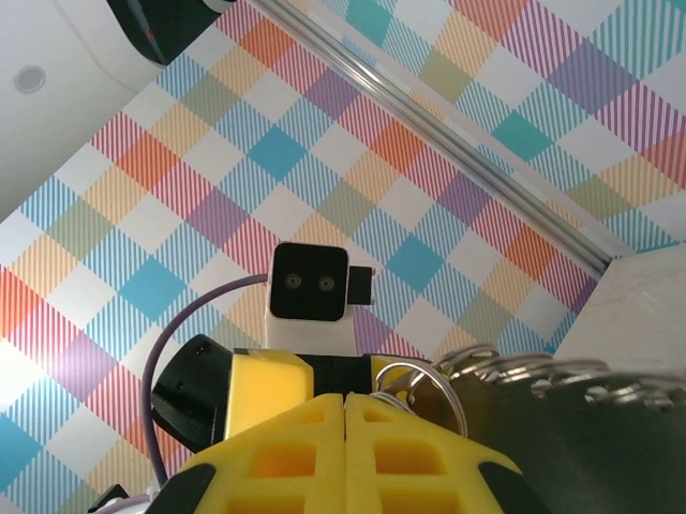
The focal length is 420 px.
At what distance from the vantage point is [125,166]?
2.612 feet

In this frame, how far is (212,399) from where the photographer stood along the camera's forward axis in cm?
26.0

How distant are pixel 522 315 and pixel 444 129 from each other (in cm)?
40.8

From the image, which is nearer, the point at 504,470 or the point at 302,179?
the point at 504,470

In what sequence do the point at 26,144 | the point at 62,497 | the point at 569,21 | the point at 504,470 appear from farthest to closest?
the point at 26,144 > the point at 62,497 > the point at 569,21 > the point at 504,470

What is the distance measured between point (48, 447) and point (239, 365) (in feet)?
2.500

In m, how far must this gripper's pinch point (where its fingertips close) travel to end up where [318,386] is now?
0.119

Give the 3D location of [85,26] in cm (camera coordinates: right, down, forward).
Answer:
(-115.8, -106.5, 191.1)

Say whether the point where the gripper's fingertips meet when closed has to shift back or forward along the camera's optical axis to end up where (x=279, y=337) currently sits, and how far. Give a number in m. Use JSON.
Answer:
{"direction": "forward", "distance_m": 0.137}

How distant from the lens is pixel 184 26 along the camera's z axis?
2.486m

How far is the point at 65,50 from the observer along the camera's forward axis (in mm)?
1892

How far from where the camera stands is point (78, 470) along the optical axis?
0.695 metres

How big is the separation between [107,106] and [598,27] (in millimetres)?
2448

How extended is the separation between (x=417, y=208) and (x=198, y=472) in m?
0.821

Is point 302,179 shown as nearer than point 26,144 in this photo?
Yes

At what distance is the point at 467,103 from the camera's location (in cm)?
76.7

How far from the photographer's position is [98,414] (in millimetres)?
713

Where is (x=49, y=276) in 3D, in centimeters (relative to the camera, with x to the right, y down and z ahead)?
(-51.4, 3.3, 74.5)

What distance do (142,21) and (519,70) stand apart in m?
2.276

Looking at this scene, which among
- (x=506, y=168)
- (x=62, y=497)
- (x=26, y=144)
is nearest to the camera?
(x=62, y=497)

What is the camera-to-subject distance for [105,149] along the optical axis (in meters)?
0.797

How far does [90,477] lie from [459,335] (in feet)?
2.267

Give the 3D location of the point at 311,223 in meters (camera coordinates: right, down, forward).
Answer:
(-0.051, -0.068, 0.819)

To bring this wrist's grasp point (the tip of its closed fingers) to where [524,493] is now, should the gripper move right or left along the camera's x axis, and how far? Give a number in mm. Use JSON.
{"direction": "right", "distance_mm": 23}

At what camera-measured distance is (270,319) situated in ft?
0.763

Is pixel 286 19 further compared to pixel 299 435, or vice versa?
pixel 286 19

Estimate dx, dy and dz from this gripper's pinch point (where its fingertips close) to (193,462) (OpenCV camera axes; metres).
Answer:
(-0.024, -0.004, -0.028)
